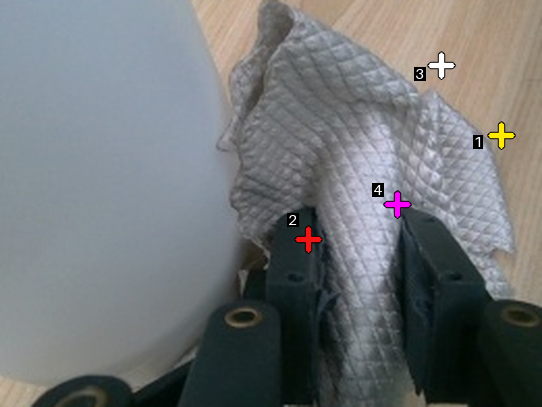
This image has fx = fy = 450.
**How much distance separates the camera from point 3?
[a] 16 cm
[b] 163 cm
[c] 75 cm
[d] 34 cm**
[a]

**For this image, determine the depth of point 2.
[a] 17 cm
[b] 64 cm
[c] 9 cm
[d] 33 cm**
[c]

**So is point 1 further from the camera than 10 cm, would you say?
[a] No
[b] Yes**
[b]

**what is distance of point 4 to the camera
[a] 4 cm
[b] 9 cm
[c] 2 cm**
[b]

